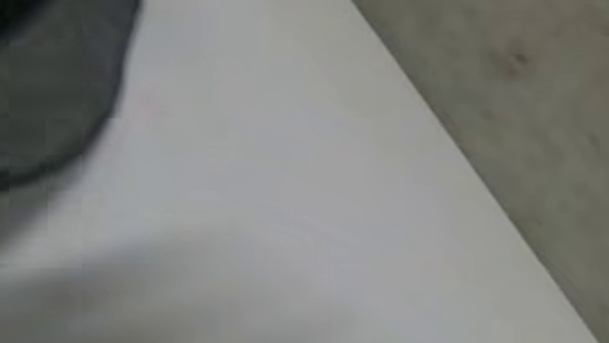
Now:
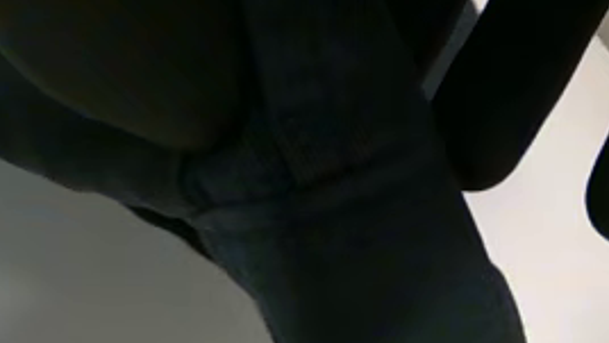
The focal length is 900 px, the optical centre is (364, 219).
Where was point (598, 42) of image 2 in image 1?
[390, 55]
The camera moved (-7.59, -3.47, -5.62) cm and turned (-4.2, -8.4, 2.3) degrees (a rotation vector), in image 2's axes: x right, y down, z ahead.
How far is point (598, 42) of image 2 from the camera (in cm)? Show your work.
Same point in image 1: (390, 55)
Lens distortion: small
With the camera's turn undone = (390, 55) rotated by (4.2, 8.4, -2.3) degrees = (517, -21)
Parallax in x = 517 − 598 = -81 px
Pixels from centre = 517 − 364 = 153 px
Depth = (focal length × move right − pixels from centre × move ahead) ÷ parallax = (900 × (-7.59) − 153 × (-5.62)) ÷ (-81) = (-6831 − (-859.86)) ÷ (-81) = -5971.14 ÷ (-81) = 73.7 cm
